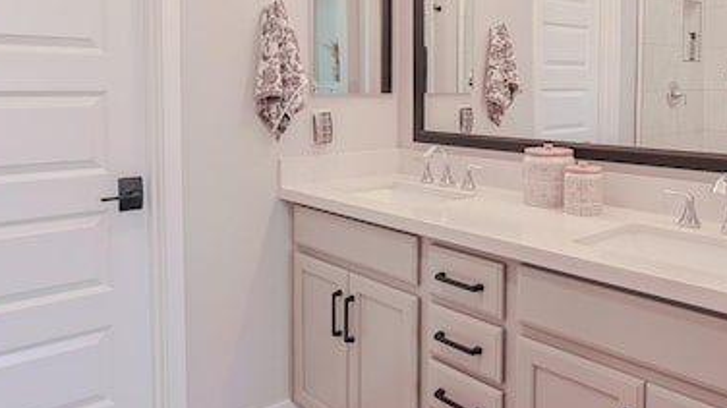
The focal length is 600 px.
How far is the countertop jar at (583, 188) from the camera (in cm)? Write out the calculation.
Edge pixels: (582, 161), (582, 216)
Physical span ≈ 15.7 cm
Apparent span = 216 - 161 = 55 px
Depth = focal length * physical span / apparent span = 600 * 15.7 / 55 = 171.3 cm
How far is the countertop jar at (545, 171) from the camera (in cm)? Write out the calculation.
Edge pixels: (548, 142), (548, 208)
Physical span ≈ 20.4 cm
Apparent span = 208 - 142 = 66 px
Depth = focal length * physical span / apparent span = 600 * 20.4 / 66 = 185.5 cm
